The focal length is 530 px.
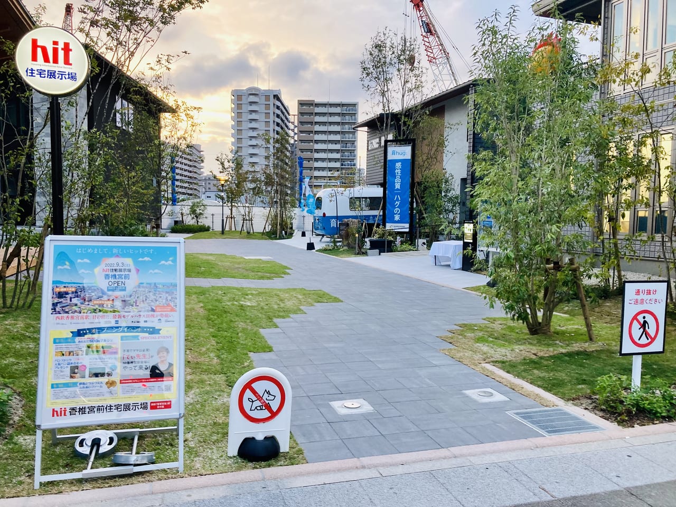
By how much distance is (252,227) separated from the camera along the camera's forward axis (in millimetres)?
43406

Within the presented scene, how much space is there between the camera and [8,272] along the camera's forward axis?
10422mm

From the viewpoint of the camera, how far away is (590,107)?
820 centimetres

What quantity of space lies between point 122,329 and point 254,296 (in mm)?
7557

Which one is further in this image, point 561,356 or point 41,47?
point 561,356

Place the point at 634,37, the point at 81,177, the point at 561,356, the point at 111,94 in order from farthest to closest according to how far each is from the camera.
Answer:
the point at 111,94 → the point at 634,37 → the point at 81,177 → the point at 561,356

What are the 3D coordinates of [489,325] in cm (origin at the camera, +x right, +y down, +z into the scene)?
(262, 125, 912)

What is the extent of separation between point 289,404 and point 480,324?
586cm

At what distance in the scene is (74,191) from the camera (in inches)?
335

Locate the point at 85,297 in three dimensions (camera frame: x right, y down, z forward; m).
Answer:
(-1.74, 0.30, 3.62)

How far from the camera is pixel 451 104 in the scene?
2895 cm

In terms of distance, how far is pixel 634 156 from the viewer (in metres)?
9.10

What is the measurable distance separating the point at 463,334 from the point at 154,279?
18.9 ft

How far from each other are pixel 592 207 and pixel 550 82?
2626mm

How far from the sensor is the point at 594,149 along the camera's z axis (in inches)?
348

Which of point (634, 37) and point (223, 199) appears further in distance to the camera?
point (223, 199)

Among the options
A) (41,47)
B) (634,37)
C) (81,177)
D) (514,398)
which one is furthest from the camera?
(634,37)

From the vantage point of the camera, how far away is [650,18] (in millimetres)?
13148

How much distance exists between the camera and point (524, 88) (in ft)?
26.0

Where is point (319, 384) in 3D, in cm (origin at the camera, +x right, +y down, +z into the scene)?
(-20, 145, 580)

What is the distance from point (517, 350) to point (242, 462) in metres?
4.74

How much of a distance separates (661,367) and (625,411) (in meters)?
2.00

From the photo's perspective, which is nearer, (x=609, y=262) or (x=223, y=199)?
(x=609, y=262)
